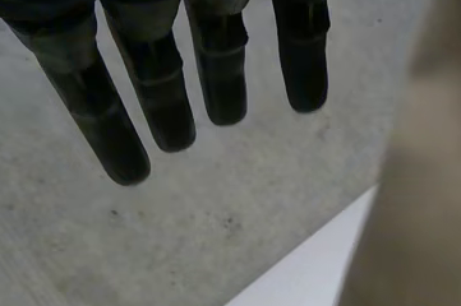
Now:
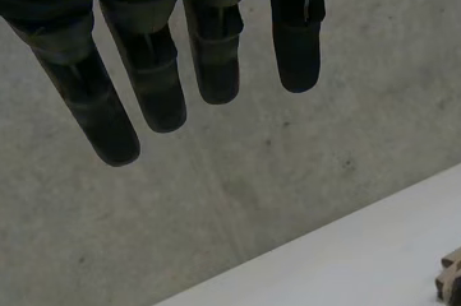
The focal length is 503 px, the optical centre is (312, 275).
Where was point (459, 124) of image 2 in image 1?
[345, 153]
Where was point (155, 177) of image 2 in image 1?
out of view
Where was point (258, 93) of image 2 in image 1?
[83, 148]
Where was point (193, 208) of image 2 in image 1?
out of view
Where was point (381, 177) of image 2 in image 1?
[275, 231]
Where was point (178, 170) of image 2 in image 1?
out of view
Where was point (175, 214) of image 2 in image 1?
out of view
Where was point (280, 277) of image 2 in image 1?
out of view
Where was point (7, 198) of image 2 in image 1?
out of view
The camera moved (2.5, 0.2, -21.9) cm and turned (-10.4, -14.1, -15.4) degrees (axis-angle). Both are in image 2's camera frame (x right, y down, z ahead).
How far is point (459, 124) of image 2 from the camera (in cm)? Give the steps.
Match in image 1: (345, 153)
Lens distortion: small
Corrected for the turn = (345, 153) rotated by (10.4, 14.1, 15.4) degrees = (529, 74)
Shift in x = 529 - 459 = 70 px
Pixels from centre = 529 - 312 = 217 px
Depth = (focal length × move right - pixels from centre × move ahead) / shift = (503 × 2.5 - 217 × (-21.9)) / 70 = (1257.5 - (-4752.3)) / 70 = 6009.8 / 70 = 85.9 cm
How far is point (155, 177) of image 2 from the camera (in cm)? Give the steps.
Match in image 1: out of view, so can't triangulate
Estimated depth ≈ 69.5 cm
